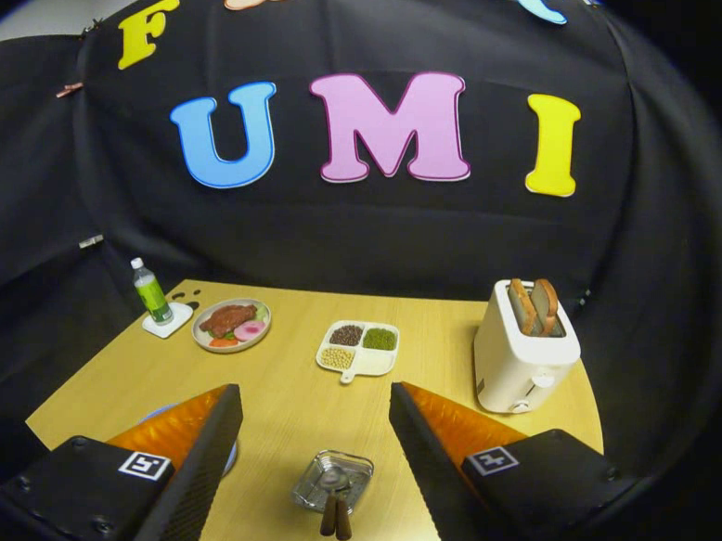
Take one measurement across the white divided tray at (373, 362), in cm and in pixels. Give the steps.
True size ≈ 16.4 cm
Opposite edges: (318, 348), (396, 357)
Size in the image = sqrt((396 - 318)^2 + (357 - 348)^2) = 79 px
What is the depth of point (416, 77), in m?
0.523
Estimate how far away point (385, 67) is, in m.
0.529
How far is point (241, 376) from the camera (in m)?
0.584
